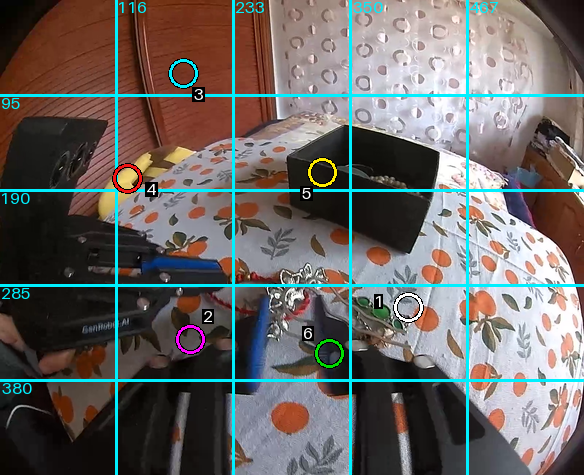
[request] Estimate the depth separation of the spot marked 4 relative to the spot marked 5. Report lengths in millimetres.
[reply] Something like 244mm.
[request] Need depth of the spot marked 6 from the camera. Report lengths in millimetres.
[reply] It's about 75mm away.
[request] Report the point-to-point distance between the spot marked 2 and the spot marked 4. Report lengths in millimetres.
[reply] roughly 487mm
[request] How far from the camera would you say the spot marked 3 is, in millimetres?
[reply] About 632mm from the camera.
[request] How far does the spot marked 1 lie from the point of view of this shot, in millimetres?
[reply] Approximately 143mm.
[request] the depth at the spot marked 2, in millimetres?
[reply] Close to 136mm.
